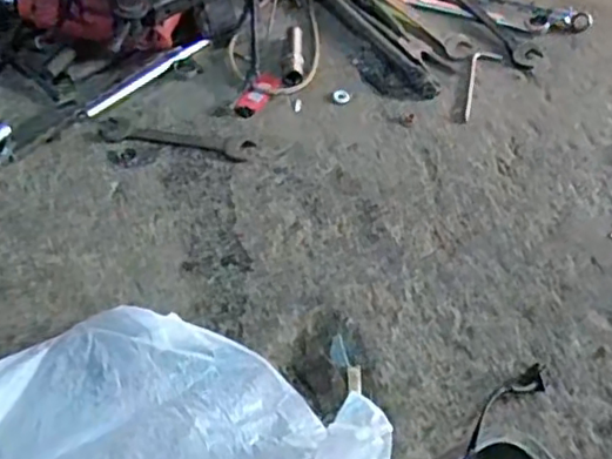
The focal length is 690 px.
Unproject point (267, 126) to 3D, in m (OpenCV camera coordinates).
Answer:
(-0.041, -0.110, 0.739)

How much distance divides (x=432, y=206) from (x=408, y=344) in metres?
0.158

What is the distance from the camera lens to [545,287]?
25.48 inches

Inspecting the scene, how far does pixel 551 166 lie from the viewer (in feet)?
2.420

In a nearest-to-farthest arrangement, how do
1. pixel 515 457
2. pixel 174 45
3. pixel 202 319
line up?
pixel 515 457, pixel 202 319, pixel 174 45

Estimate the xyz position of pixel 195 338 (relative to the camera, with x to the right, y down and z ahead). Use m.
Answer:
(-0.091, 0.090, 0.574)

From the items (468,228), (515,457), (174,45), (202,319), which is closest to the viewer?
(515,457)

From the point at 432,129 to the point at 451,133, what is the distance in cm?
2.1

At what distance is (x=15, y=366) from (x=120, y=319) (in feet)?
0.289

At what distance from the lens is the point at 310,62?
2.588ft

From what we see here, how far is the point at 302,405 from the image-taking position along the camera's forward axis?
536 mm

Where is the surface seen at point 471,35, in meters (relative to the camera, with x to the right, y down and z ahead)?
(0.200, -0.234, 0.837)

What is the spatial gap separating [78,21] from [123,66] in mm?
65

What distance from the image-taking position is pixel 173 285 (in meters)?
0.623

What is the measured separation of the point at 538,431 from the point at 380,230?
229 mm

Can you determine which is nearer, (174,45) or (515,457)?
(515,457)

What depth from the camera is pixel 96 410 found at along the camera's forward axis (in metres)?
0.513

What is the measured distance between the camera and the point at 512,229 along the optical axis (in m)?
0.686

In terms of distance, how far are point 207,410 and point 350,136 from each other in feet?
1.134

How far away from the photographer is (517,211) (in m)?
0.699

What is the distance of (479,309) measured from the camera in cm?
63.2

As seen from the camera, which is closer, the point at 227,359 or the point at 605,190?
the point at 227,359

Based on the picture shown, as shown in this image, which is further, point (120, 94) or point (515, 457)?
point (120, 94)
